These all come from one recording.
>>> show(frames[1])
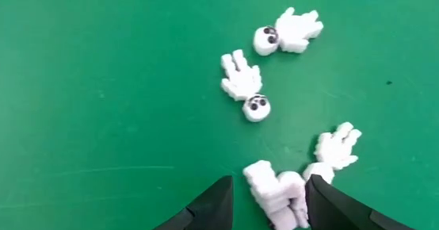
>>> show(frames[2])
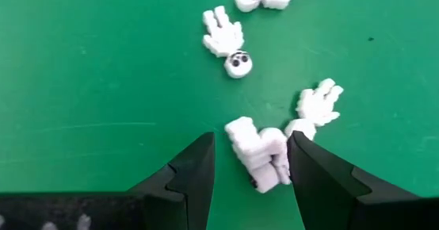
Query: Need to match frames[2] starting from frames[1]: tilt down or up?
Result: down
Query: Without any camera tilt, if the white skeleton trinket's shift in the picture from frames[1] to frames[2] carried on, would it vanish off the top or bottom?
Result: top
